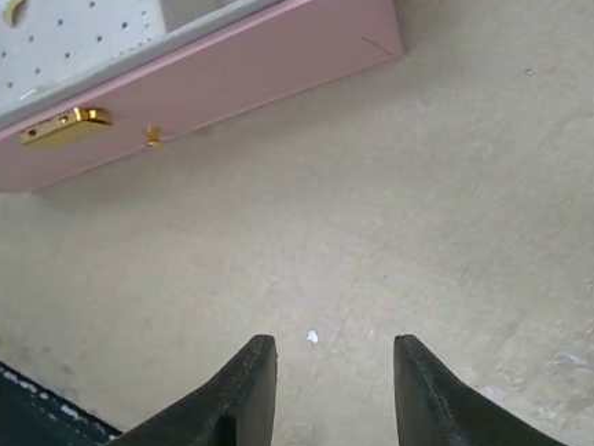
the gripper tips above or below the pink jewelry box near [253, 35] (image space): Below.
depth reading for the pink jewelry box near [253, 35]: 180 mm.
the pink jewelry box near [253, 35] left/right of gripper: Left.
